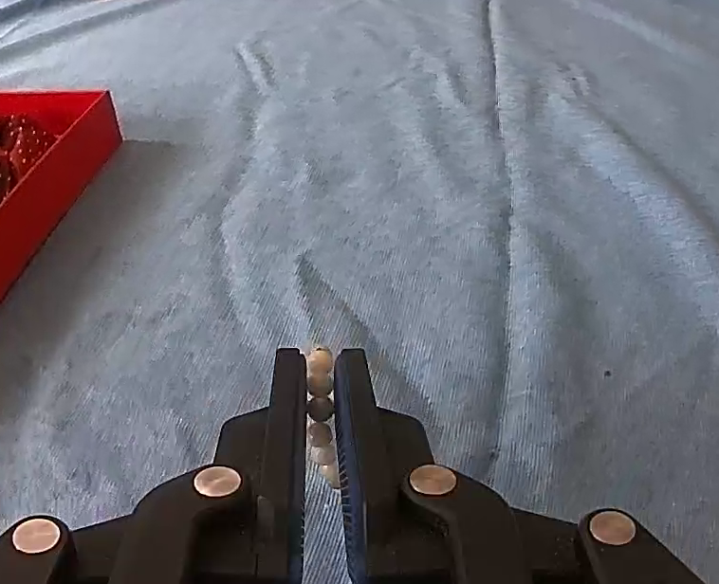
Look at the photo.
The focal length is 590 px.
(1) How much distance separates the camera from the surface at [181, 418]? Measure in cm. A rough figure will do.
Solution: 20 centimetres
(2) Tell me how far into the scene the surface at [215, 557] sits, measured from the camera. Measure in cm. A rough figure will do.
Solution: 7 centimetres
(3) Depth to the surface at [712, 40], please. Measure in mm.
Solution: 384 millimetres
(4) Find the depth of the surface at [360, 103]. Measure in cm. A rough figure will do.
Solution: 34 centimetres
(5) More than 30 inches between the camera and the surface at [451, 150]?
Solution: nope
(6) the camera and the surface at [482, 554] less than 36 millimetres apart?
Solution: nope
